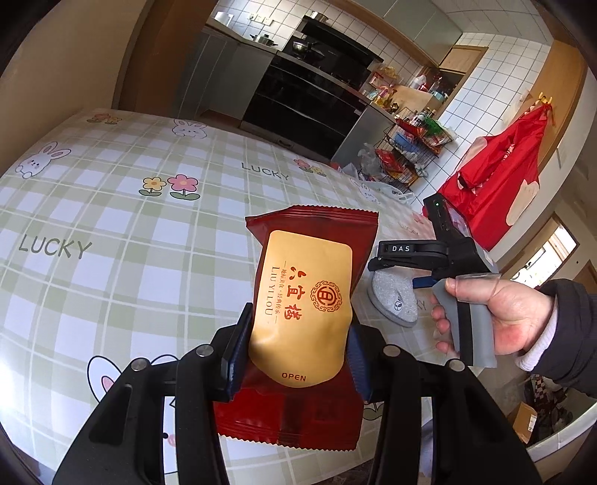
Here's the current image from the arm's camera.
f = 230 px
### What's the z-distance of the point at (376, 359) from the camera?
a. 5.4 inches
b. 19.5 inches
c. 2.9 inches
d. 10.3 inches
c. 2.9 inches

### What's the z-distance of the point at (275, 248) from the camera?
a. 8.2 inches
b. 4.4 inches
c. 2.4 inches
b. 4.4 inches

### What's the z-distance of the point at (335, 280) from the camera?
a. 2.2 inches
b. 14.1 inches
c. 4.2 inches
d. 7.7 inches
c. 4.2 inches

### What's the z-distance of the point at (167, 228) from the camera?
a. 8.2 inches
b. 4.9 inches
a. 8.2 inches

### What's the z-distance of the point at (407, 149) from the camera?
a. 29.9 inches
b. 55.2 inches
c. 101.9 inches
b. 55.2 inches

### What's the z-distance of the point at (363, 101) from the camera?
a. 34.4 inches
b. 65.3 inches
b. 65.3 inches

### If you stretched a string from the point at (275, 248) straight to the point at (376, 359), how long would it be?
a. 4.7 inches
b. 2.7 inches
c. 14.2 inches
d. 8.2 inches
b. 2.7 inches

